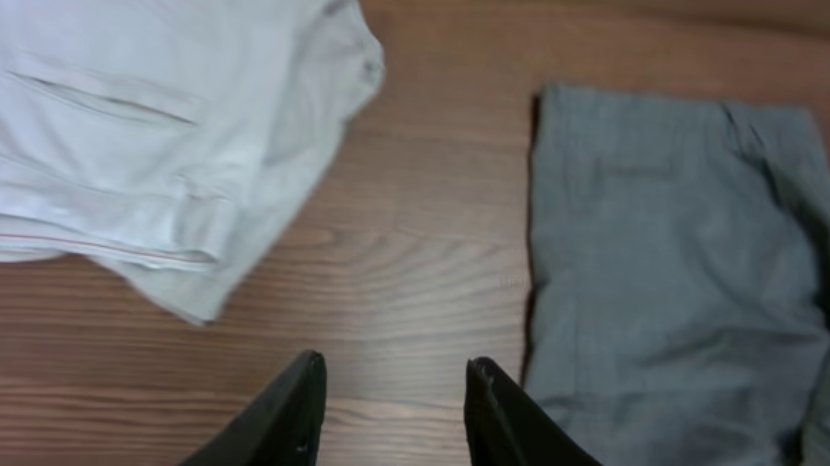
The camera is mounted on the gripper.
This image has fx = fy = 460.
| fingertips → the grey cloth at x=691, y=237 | 402 millimeters. |
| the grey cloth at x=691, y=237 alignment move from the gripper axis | Right 257 millimeters, down 126 millimeters. |
